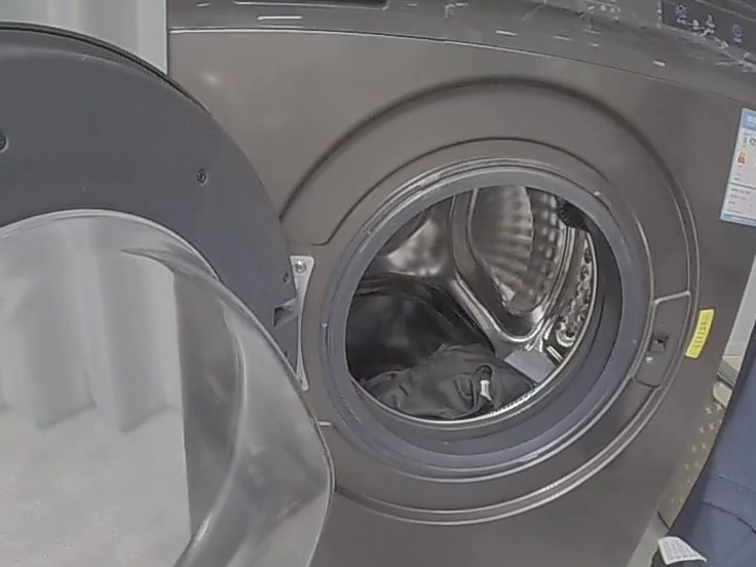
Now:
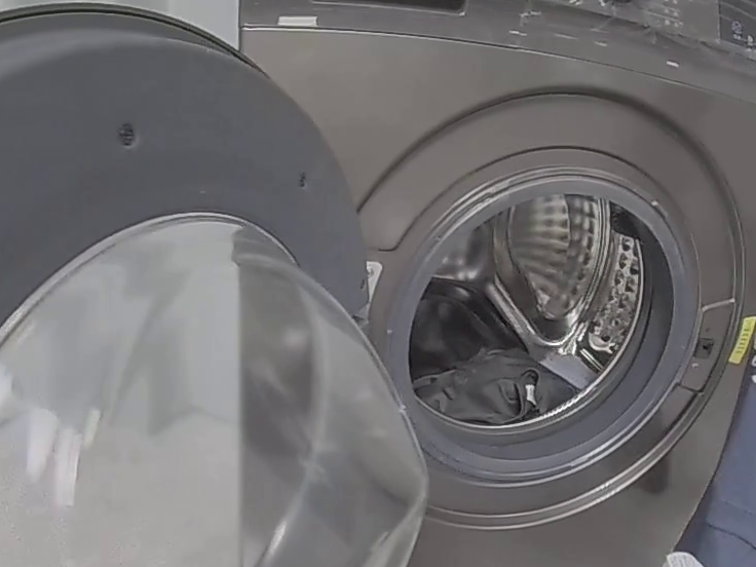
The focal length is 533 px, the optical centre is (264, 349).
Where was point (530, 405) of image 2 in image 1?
[484, 400]
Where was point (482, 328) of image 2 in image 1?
[445, 324]
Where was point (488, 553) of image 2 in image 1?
[441, 548]
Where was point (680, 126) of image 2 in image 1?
[622, 115]
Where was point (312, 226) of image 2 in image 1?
[220, 220]
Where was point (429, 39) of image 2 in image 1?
[354, 35]
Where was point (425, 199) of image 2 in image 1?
[357, 194]
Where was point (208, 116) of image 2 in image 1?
[87, 118]
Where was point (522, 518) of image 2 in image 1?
[474, 513]
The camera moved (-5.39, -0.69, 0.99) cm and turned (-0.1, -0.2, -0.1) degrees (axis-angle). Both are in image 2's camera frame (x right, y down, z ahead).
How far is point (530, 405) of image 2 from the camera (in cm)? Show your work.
Match in image 1: (484, 400)
Lens distortion: too large to triangulate
Estimated depth: about 60.2 cm
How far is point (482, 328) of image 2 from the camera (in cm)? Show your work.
Match in image 1: (445, 324)
Lens distortion: too large to triangulate
Estimated depth: about 79.1 cm
